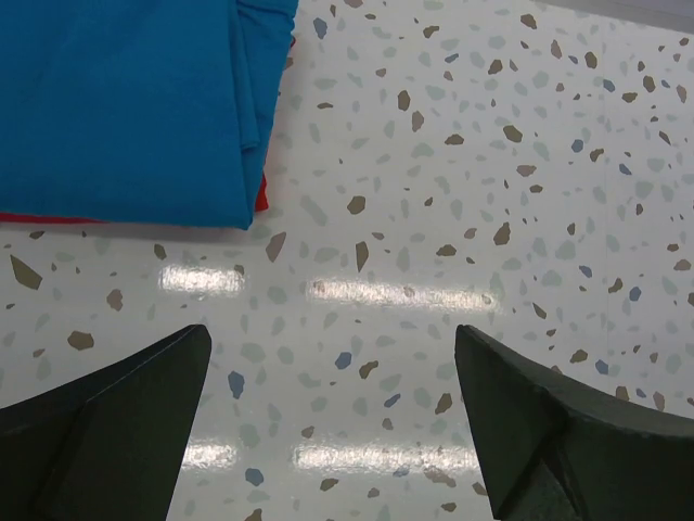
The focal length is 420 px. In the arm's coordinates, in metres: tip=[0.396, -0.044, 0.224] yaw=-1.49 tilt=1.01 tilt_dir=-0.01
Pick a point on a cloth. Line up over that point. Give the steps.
Cloth: at (131, 109)
Going straight down, the gripper lands at: (304, 334)
Offset right in the image: about -0.121 m
Offset up in the image: about 0.148 m
Image right, in the arm's axes = (cos(yaw), sin(yaw)) = (cos(-1.49), sin(-1.49)) = (0.081, -0.997)
Image up, in the arm's axes = (-sin(yaw), cos(yaw)) = (0.997, 0.081)
Move = offset right * image right + offset up * image up = -0.121 * (0.081, -0.997) + 0.148 * (0.997, 0.081) = (0.138, 0.133) m
Target = tip + move = (0.396, -0.044) + (0.138, 0.133) = (0.534, 0.089) m
Distance to move = sqrt(0.138^2 + 0.133^2) = 0.192 m
Lined up before moving (within 0.02 m)? 0.192 >= 0.02, so no
